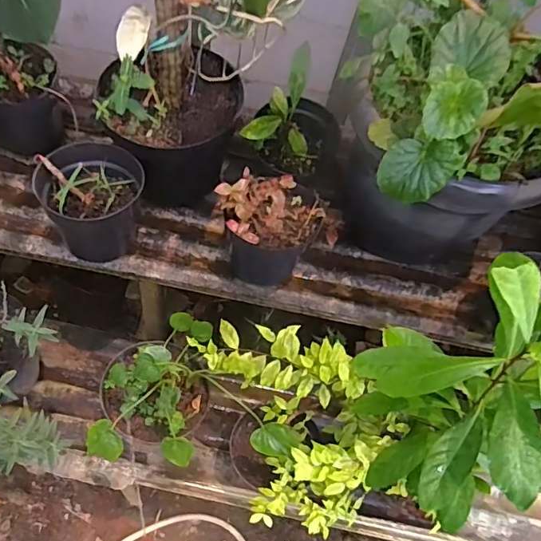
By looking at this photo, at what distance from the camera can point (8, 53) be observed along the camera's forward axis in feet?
3.345

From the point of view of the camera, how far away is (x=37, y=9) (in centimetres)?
82.0

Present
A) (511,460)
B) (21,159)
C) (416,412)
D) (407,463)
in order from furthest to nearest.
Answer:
(21,159), (416,412), (407,463), (511,460)

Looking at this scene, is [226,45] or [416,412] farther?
[226,45]

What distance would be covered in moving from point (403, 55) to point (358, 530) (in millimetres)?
911

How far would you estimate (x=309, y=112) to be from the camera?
1075 mm

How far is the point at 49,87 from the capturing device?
0.978 meters

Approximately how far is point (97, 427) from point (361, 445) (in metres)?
0.442

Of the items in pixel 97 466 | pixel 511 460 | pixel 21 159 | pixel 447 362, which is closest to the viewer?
pixel 511 460

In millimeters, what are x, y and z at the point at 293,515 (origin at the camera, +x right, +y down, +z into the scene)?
(42, 450, 824)

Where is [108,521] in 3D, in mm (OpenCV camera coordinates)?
(-490, 761, 1291)

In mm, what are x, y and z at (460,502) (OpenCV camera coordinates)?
(263, 329, 668)

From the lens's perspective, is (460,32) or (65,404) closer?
(460,32)

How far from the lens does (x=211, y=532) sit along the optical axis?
1.324m

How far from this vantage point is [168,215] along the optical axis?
104.4 cm

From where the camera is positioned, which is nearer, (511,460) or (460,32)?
(511,460)

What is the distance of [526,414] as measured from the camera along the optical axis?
550 mm

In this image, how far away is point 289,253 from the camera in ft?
2.981

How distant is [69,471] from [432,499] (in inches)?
29.93

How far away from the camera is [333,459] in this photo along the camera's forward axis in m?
0.770

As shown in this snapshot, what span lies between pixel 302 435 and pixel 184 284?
376 mm

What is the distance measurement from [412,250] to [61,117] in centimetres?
78.8

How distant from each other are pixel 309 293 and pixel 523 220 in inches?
21.08
